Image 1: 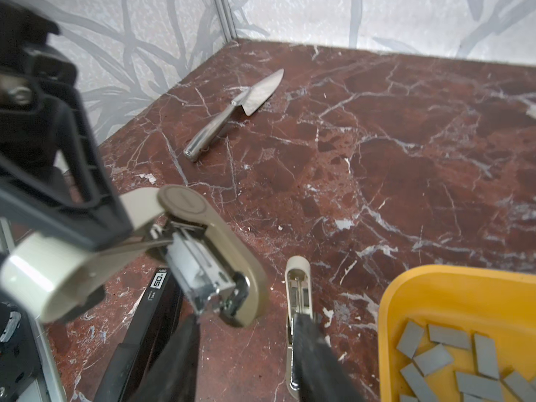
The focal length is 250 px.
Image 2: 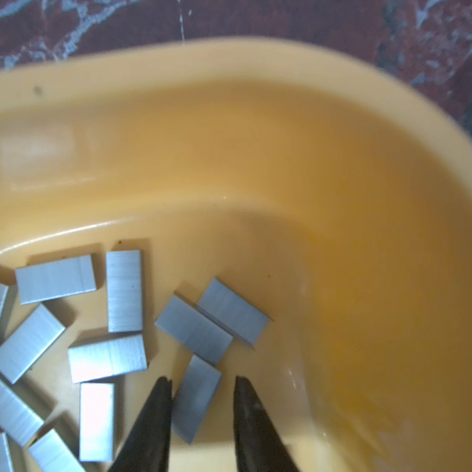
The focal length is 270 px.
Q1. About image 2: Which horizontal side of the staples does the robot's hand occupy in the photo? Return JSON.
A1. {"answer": "right"}

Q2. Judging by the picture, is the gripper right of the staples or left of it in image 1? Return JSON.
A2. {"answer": "left"}

